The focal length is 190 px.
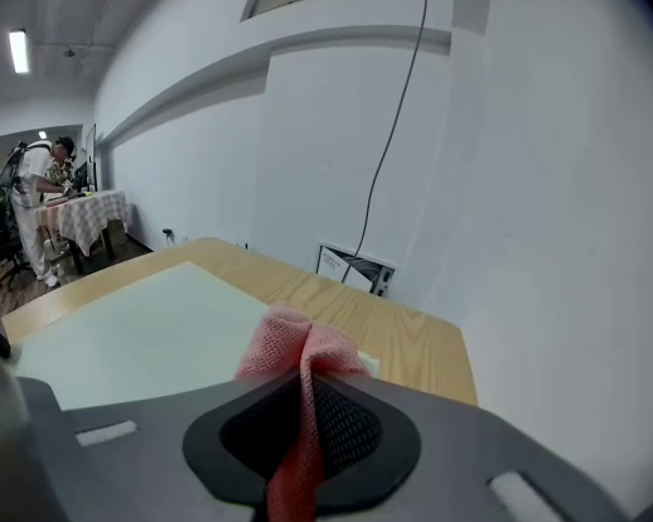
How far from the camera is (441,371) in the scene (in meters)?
0.192

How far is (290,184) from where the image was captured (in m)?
0.694

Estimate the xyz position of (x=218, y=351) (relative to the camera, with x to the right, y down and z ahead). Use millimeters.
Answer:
(-73, 61, 109)

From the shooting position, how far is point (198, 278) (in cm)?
17.8

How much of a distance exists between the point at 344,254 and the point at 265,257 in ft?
1.177

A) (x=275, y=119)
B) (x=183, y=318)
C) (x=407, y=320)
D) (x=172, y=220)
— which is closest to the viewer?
(x=183, y=318)

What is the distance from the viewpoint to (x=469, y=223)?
1.239 feet

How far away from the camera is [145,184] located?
1299mm

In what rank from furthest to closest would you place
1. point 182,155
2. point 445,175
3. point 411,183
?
point 182,155 → point 411,183 → point 445,175

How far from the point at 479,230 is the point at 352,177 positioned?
16.36 inches

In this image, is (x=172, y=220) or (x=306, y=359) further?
(x=172, y=220)

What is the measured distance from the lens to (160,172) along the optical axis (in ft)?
3.778

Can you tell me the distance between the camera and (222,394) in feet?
0.205

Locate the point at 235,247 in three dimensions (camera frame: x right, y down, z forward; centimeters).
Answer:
(-21.5, -3.3, 41.7)

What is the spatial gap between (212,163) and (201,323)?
1169 millimetres

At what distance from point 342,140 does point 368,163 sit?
118 millimetres

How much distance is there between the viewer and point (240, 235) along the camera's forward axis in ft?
3.336

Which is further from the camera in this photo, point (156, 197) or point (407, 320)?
point (156, 197)

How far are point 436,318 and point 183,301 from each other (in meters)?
0.360

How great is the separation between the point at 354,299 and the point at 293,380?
0.232 meters

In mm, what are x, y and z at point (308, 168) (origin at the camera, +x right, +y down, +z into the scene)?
(-62, -335, 649)

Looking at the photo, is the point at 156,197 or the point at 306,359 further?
the point at 156,197

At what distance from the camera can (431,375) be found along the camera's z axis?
186 mm
